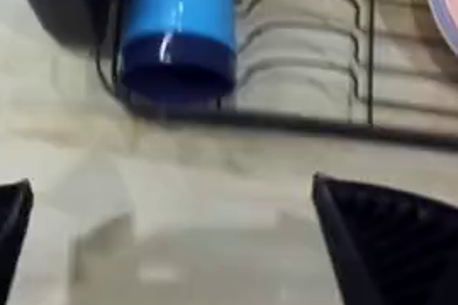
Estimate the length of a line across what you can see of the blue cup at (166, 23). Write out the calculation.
Real size ≈ 6.6 cm
Opposite edges: (126, 23), (233, 23)
Size in pixels = 233 - 126 = 107 px
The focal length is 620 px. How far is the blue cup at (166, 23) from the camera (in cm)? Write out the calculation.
Distance = focal length * real size / size in pixels = 620 * 6.6 / 107 = 38.2 cm
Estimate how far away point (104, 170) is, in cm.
43.9
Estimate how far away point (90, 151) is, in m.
0.44
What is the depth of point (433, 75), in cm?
47.2
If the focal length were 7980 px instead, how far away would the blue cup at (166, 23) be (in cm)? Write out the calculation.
Distance = focal length * real size / size in pixels = 7980 * 6.6 / 107 = 492.2 cm
